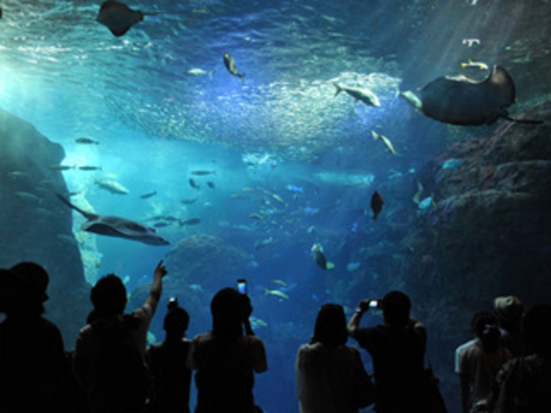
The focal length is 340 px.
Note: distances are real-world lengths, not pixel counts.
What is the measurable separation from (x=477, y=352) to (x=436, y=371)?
9.04 meters

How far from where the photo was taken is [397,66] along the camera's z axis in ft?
45.8

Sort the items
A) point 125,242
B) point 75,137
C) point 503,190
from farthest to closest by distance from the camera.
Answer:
point 125,242 → point 75,137 → point 503,190

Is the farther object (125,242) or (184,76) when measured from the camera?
(125,242)

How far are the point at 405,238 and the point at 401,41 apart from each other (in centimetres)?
790

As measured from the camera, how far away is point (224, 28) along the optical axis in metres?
11.7

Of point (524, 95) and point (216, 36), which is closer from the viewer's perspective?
point (216, 36)

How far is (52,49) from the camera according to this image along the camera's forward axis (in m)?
14.0

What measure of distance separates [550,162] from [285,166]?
86.8 ft

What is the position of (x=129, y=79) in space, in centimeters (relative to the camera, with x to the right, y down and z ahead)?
(-715, -625, 1670)

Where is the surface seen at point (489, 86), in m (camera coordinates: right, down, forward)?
(2.34, -1.31, 3.72)

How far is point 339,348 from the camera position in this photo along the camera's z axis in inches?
97.8

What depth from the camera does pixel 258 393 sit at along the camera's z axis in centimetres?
1819

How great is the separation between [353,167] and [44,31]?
2228 cm

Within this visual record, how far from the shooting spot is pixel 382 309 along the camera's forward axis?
102 inches

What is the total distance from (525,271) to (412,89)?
9.73 metres

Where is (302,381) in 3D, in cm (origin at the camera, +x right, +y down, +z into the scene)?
(20, 131, 254)

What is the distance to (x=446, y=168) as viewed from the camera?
1176cm

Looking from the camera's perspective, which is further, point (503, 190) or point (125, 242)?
point (125, 242)

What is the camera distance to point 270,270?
29844 millimetres

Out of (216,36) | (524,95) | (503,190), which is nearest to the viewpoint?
(503,190)

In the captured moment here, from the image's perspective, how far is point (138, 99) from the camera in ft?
63.0

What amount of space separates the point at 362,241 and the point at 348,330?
20.5 metres
